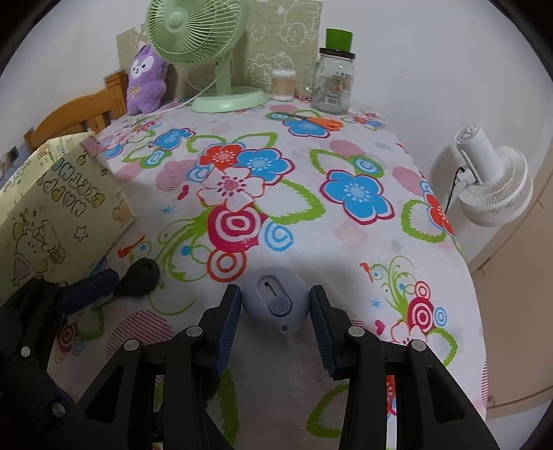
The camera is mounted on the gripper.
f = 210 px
| depth at point column 301, row 378 | 4.1 inches. |
| direct distance point column 301, row 378–point column 209, row 385 | 2.1 inches. |
| camera-to-point column 159, row 188 distance | 8.1 inches. |
| point column 163, row 309 distance from point column 210, row 242 | 2.5 inches. |
| viewer distance to point column 210, row 242 | 6.4 inches. |
| point column 321, row 74 distance from lens | 12.5 inches. |
| relative depth point column 163, row 309 wrt point column 209, row 385 | 1.1 inches. |
| Euclidean point column 168, row 236–point column 321, row 74 | 15.6 inches. |
